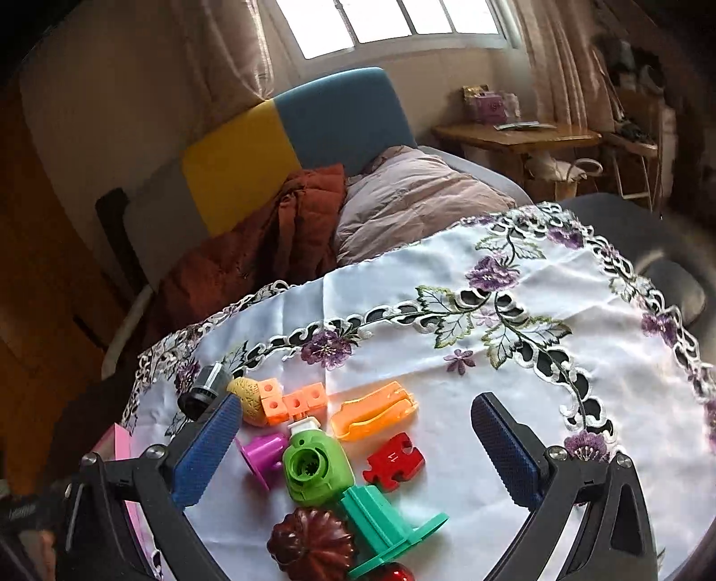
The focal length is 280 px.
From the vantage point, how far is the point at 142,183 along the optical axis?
850 millimetres

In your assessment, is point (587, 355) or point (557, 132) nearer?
point (587, 355)

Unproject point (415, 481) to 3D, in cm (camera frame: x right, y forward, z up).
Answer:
(4.4, 17.5, -12.7)

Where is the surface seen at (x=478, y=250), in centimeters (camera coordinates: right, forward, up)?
(15.9, 32.8, 8.1)

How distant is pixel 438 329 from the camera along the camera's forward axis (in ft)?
0.884

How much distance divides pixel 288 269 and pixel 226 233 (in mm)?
326

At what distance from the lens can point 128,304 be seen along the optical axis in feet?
3.858

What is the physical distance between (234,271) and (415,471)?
1.884ft

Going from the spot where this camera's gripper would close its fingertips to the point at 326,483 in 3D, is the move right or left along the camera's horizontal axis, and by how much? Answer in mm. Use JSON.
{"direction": "left", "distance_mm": 22}

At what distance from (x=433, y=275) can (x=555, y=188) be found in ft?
2.392

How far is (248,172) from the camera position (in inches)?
28.78

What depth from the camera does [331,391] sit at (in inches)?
10.17

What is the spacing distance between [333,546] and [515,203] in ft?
1.846

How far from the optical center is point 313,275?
0.561 metres

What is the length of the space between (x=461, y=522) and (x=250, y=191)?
2.976 ft

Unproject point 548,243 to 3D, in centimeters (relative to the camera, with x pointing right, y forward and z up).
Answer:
(25.8, 29.4, 9.2)

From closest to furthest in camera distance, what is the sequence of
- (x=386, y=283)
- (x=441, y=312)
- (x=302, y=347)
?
(x=441, y=312)
(x=302, y=347)
(x=386, y=283)

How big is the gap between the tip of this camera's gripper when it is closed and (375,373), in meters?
0.132

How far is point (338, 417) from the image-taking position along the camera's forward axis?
0.218 m

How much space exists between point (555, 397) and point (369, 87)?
91.4 cm

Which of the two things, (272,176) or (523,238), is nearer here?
(523,238)

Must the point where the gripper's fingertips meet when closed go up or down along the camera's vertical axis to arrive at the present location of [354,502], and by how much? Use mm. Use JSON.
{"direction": "down", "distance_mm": 88}

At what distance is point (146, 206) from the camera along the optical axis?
0.740 m

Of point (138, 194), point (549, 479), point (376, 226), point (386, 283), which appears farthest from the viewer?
point (138, 194)

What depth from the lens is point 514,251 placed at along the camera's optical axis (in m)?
0.307

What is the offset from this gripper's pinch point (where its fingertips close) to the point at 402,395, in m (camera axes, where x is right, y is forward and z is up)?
(0.036, 0.085, -0.031)

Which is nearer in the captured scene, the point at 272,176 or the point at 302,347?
the point at 302,347
